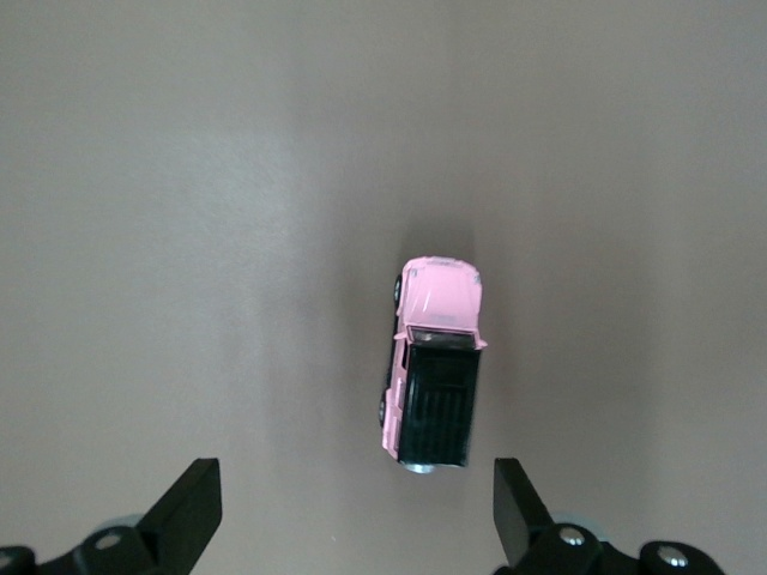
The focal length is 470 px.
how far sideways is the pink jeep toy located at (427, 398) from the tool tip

Best guess: 33 millimetres to the right.

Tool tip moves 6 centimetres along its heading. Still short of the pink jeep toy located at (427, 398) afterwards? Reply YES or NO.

YES

